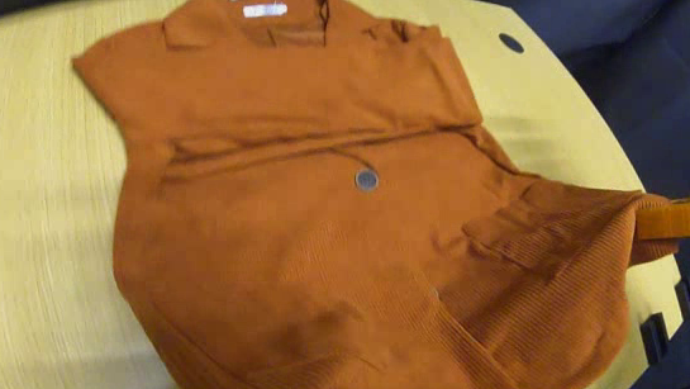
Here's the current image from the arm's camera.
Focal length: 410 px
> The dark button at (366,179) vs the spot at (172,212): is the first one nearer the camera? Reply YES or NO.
NO
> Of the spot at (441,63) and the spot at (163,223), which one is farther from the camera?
the spot at (441,63)
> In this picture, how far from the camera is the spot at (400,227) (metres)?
The depth is 0.351 m.
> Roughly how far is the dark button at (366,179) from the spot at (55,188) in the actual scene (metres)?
Around 0.276 m.
